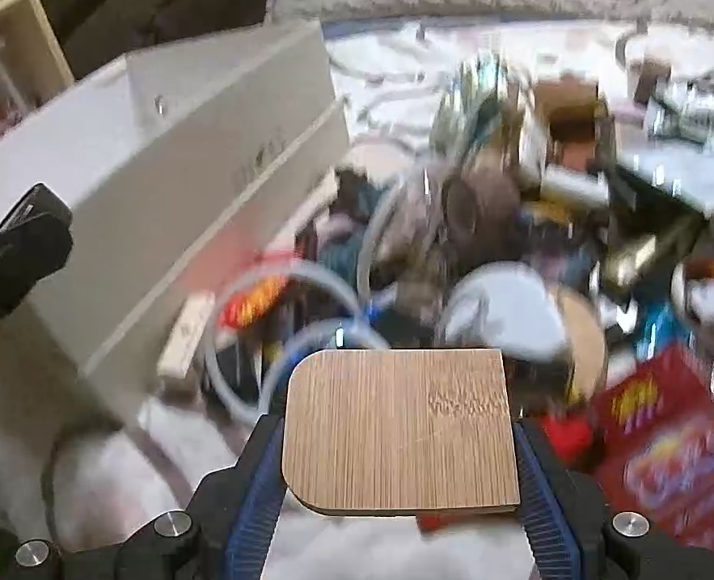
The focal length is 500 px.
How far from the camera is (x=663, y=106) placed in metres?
0.272

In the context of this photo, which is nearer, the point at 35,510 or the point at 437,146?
the point at 35,510

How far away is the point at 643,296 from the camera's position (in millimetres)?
206

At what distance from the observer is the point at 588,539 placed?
69 millimetres

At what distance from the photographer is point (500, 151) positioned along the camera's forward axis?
0.274 m

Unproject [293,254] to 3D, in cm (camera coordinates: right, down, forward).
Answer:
(-4.0, -2.2, 30.9)

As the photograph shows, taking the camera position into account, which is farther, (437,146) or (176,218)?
(437,146)

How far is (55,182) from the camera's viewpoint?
0.430 m

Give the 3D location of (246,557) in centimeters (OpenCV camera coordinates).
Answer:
(-2.1, 4.8, 7.9)

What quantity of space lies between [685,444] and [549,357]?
61 mm

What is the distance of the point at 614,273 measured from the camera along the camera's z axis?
20.9cm

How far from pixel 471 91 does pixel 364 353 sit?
220 millimetres

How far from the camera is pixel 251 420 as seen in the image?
9.19 inches

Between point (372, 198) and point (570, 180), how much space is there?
0.124 m

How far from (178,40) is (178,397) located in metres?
0.684

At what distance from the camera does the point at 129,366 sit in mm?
250

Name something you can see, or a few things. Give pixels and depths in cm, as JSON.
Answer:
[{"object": "flat bamboo board", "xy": [401, 433], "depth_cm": 11.2}]

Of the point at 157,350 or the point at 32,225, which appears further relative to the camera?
the point at 157,350
